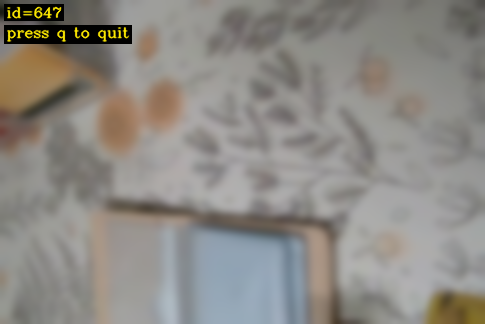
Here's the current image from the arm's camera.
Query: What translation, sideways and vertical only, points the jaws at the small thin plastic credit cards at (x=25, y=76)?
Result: In its own frame, the gripper should go toward the small thin plastic credit cards at (x=25, y=76) by 0.11 metres to the left and 0.00 metres up.
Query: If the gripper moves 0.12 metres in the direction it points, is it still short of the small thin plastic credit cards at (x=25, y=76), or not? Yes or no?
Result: Yes.
